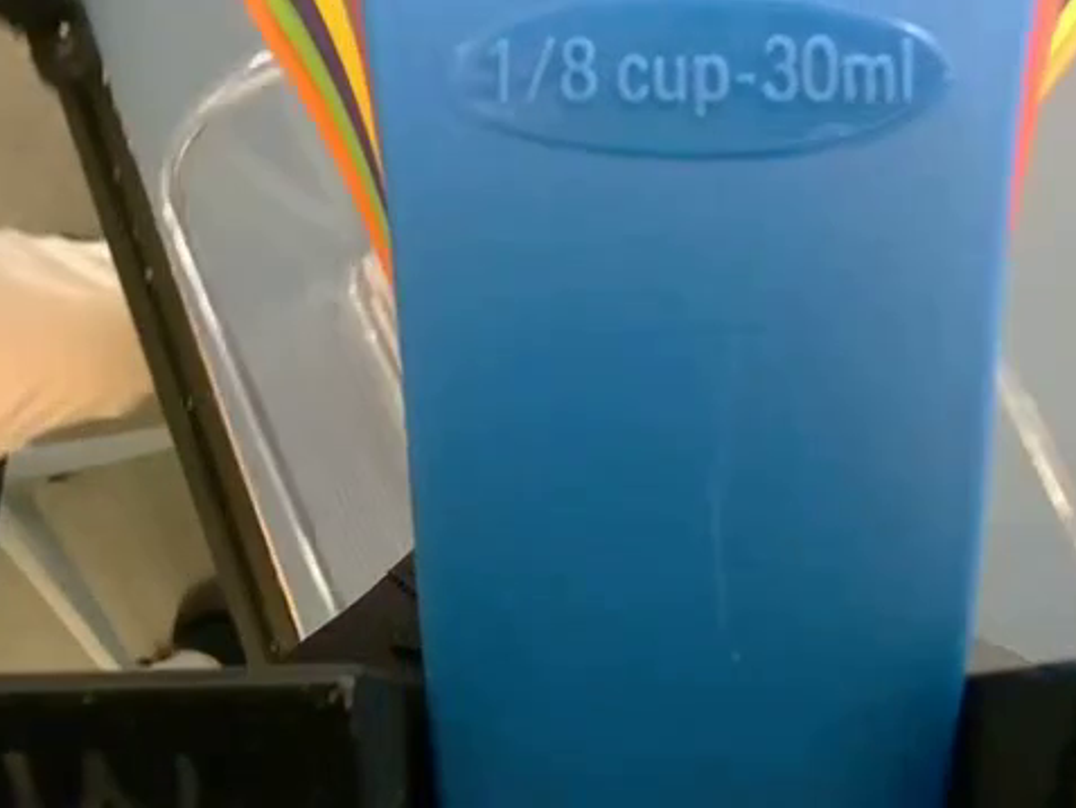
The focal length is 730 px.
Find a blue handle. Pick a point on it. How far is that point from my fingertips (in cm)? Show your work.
Where the fingertips would meet: pixel (617, 527), depth ≈ 10.9 cm
Blue handle: pixel (698, 380), depth ≈ 5.3 cm
Forward = object depth - fingertip depth = 5.3 - 10.9 = -5.6 cm
Right of the fingertips ≈ 0.0 cm
Down from the fingertips ≈ -2.0 cm
Distance = sqrt(forward^2 + right^2 + down^2) = sqrt((-5.6)^2 + 0.0^2 + (-2.0)^2) = 5.9 cm
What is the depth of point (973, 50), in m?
0.051
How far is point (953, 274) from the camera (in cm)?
5.3
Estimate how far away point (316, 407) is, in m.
0.272
